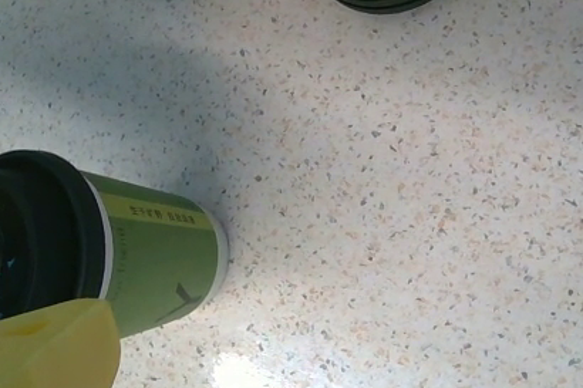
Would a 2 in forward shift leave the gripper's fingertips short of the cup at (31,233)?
yep

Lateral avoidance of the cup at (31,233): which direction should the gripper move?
right

